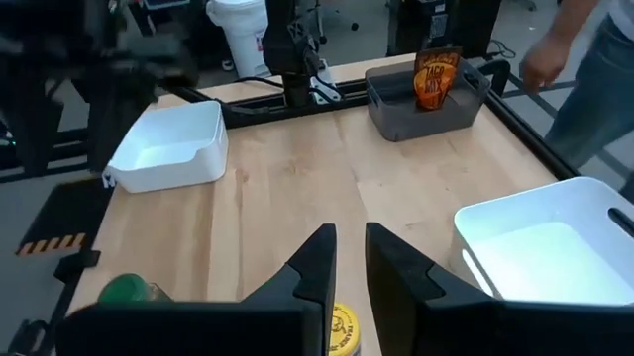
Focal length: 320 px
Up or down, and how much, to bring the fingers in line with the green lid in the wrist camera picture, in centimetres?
Down: 15.5 centimetres
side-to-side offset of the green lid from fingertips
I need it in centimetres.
Left: 20.0 centimetres
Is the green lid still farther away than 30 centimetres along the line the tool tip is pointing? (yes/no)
No
